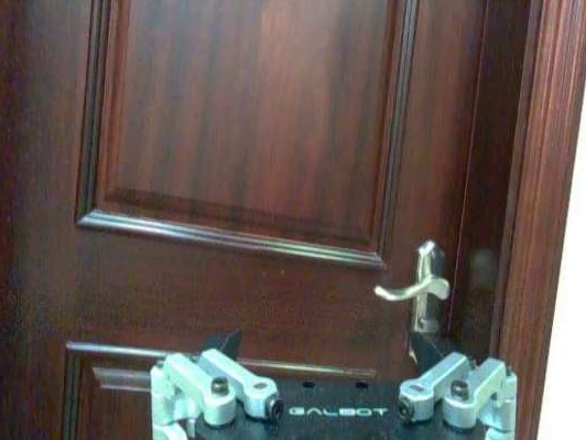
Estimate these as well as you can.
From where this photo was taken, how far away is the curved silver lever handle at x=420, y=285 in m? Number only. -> 0.524
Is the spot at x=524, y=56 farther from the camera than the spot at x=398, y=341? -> No.
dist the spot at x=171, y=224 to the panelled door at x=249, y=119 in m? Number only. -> 0.159
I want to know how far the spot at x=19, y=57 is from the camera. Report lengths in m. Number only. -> 0.484
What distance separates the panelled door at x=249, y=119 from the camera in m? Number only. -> 0.529
